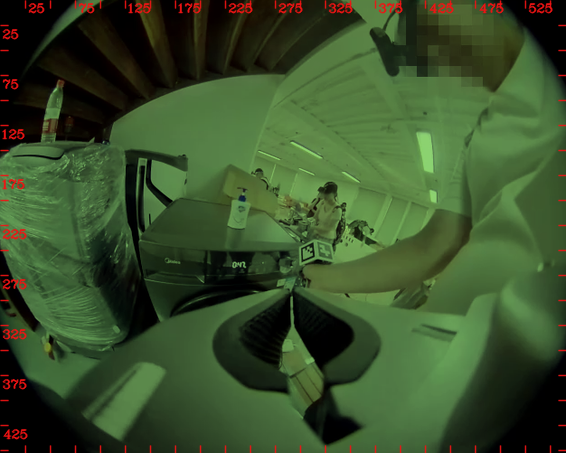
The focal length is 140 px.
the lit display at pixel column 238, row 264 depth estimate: 0.43 meters
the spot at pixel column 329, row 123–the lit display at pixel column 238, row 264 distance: 3.28 meters
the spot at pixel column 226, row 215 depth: 0.67 meters
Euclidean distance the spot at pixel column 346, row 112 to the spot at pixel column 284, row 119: 1.73 meters
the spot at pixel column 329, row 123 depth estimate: 2.40 meters
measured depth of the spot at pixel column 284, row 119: 2.91 meters
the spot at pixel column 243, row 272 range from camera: 0.45 meters
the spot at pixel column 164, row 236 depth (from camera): 0.33 meters
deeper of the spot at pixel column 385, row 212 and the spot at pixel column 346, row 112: The spot at pixel column 385, row 212
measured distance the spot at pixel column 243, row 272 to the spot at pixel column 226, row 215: 0.35 meters
